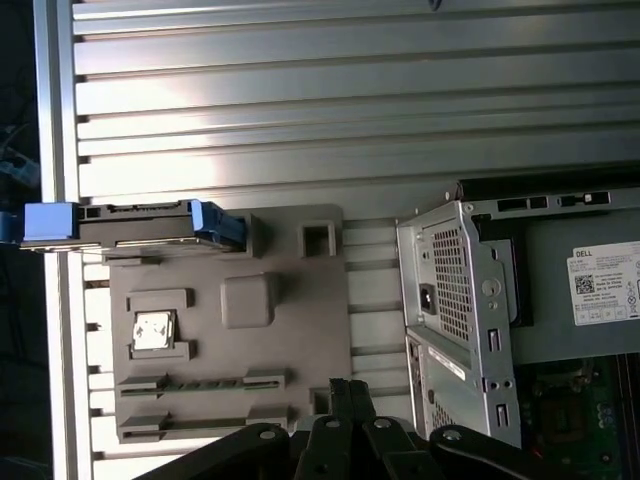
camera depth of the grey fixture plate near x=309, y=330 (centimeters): 36
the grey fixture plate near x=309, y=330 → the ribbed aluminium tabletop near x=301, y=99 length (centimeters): 22
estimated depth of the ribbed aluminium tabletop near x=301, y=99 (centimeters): 38
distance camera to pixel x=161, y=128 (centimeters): 38
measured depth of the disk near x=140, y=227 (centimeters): 22
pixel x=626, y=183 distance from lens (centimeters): 21
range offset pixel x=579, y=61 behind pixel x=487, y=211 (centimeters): 18
